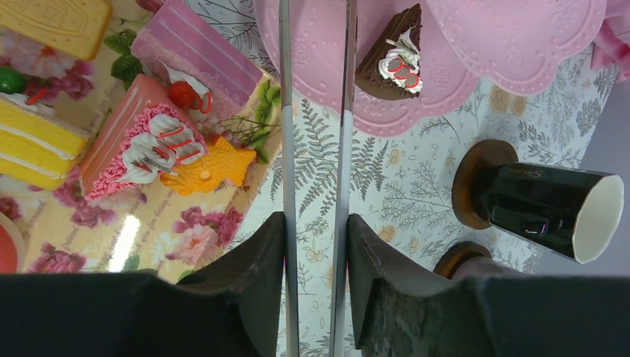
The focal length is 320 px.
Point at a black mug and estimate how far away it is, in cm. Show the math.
Position in the image: (554, 204)
Edges: (541, 244), (550, 167)
Apparent span = √((550 - 541)² + (244 - 167)²) = 78 px
Actual span ≈ 7.3 cm
Distance = focal length · actual span / apparent span = 320 · 7.3 / 78 = 29.9 cm
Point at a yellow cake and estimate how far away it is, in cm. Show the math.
Position in the image: (42, 143)
Edges: (15, 178), (48, 107)
Apparent span = √((48 - 15)² + (178 - 107)²) = 78 px
Actual span ≈ 3.8 cm
Distance = focal length · actual span / apparent span = 320 · 3.8 / 78 = 15.6 cm
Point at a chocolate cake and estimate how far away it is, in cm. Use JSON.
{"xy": [385, 56], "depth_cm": 23.9}
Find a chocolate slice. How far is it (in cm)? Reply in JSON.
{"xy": [377, 85], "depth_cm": 25.1}
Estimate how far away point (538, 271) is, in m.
0.534
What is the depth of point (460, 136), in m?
0.350
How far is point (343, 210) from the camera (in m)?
0.136
